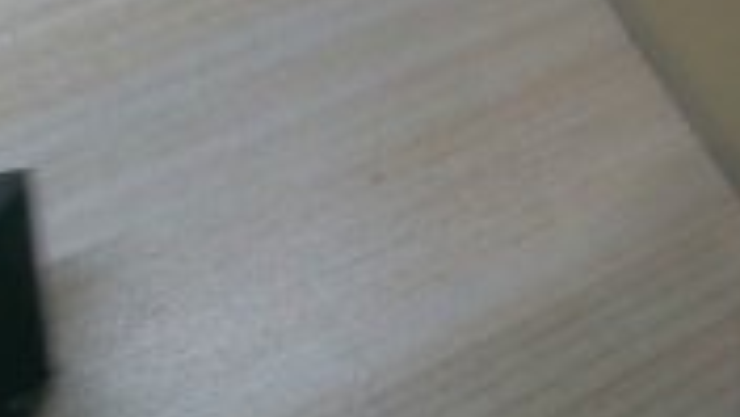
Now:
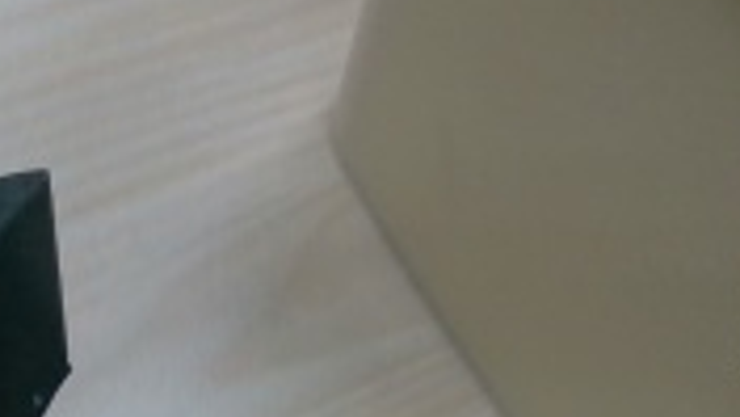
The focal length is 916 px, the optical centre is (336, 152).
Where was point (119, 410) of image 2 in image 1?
out of view
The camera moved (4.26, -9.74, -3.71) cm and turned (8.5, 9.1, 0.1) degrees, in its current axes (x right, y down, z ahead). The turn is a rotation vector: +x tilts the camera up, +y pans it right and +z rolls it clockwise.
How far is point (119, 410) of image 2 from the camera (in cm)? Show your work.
In image 1: out of view, so can't triangulate
Depth by eye ≈ 19.6 cm
